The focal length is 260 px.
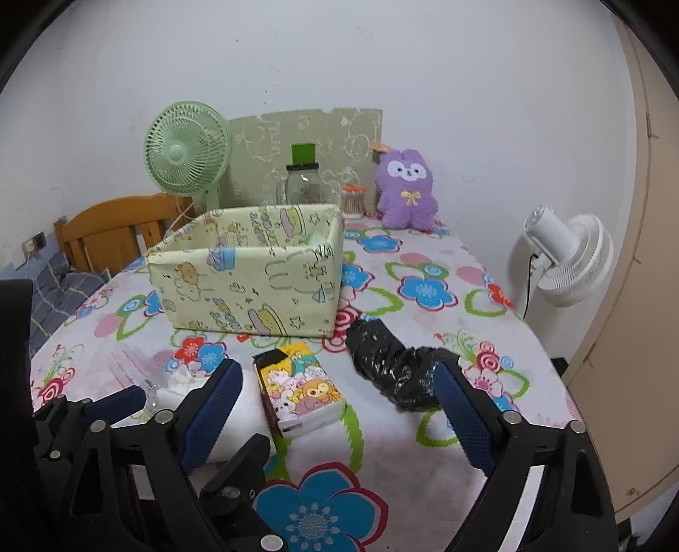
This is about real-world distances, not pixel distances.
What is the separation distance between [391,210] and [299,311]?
38.4 cm

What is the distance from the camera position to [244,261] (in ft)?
0.689

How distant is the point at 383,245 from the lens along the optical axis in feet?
1.527

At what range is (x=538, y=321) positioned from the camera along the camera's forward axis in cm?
84.5

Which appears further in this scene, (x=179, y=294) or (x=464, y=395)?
(x=179, y=294)

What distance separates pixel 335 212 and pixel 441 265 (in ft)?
0.654

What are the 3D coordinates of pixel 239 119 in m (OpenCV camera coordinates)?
(-0.266, -0.467, 0.561)

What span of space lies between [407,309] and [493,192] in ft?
1.875

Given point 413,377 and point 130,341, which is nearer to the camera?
point 413,377

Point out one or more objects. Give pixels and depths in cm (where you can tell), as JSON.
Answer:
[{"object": "small toothpick jar", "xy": [353, 200], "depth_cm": 58.4}, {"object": "pale yellow fabric box", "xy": [251, 280], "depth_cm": 22.1}, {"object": "cartoon-printed tissue pack", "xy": [301, 391], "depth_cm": 17.3}, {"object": "green desk fan", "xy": [187, 153], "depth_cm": 40.5}, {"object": "purple plush", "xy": [405, 191], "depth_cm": 52.3}, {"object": "white fan", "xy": [569, 259]}]

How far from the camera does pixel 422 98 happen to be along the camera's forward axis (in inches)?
20.02

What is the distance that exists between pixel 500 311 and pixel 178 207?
0.823 metres

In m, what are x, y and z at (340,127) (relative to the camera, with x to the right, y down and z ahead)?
(0.008, -0.415, 0.572)

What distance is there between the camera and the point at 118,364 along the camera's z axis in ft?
0.605

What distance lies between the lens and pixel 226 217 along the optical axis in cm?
34.0

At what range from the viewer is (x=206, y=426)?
0.237 ft

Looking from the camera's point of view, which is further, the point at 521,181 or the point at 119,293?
the point at 521,181

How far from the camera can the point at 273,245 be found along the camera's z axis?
0.357 meters
